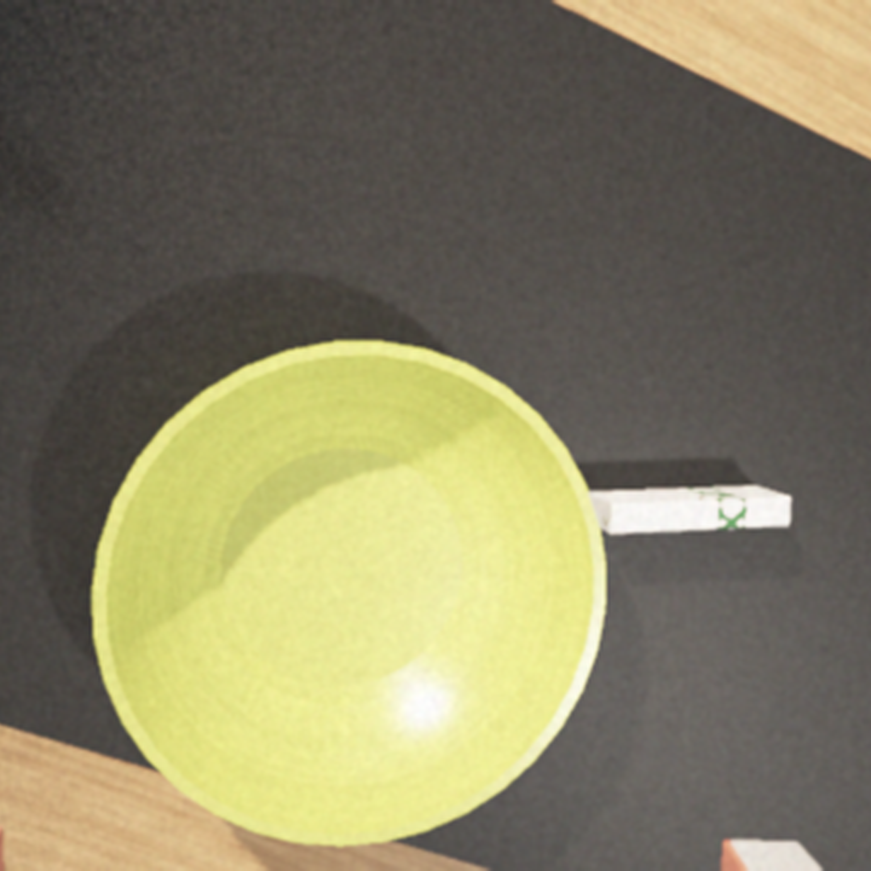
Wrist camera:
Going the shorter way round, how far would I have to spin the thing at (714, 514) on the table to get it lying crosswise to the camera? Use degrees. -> 0 degrees
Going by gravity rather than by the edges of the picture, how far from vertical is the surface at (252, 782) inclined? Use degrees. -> 30 degrees
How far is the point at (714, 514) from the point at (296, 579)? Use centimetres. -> 11.9 centimeters
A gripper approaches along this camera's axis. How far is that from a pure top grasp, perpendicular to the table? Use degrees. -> 14 degrees
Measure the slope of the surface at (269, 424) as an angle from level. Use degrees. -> 44 degrees
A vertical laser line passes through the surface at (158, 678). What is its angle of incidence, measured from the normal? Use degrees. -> 56 degrees
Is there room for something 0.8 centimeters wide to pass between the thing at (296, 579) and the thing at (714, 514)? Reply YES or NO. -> YES
